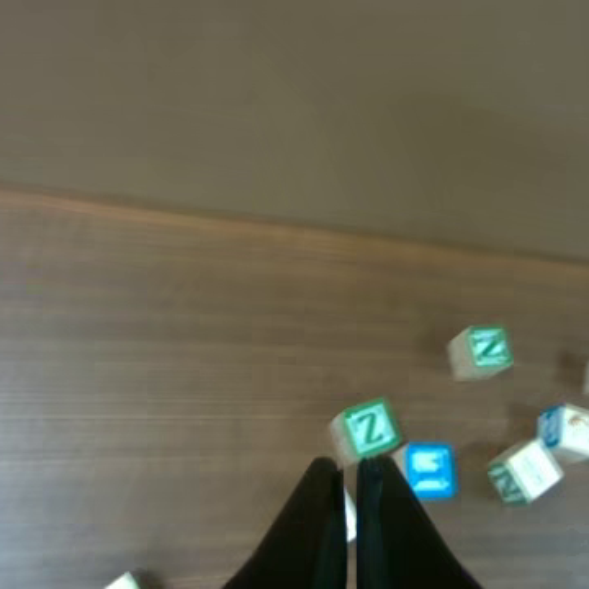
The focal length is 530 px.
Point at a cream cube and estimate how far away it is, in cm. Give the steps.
Pixel: (570, 424)
Opposite edges: (571, 404), (571, 463)
Apparent size = 463 - 404 = 59 px
Real size ~ 4.1 cm
Distance = focal length * real size / apparent size = 530 * 4.1 / 59 = 36.8 cm
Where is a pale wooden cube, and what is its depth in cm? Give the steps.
Pixel: (526, 473)
Opposite edges: (498, 490), (550, 455)
Apparent size = sqrt((550 - 498)**2 + (490 - 455)**2) = 63 px
Real size ~ 4.1 cm
Distance = focal length * real size / apparent size = 530 * 4.1 / 63 = 34.5 cm
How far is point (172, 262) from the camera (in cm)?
37.4
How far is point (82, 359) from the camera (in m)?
0.33
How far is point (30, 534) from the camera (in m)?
0.29
